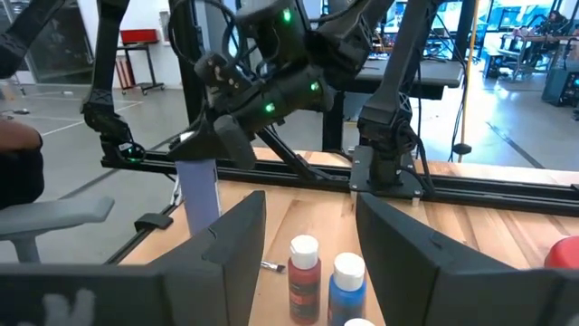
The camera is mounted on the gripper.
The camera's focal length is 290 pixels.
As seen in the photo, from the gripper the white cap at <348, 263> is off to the right.
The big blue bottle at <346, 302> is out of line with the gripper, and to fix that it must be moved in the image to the left.
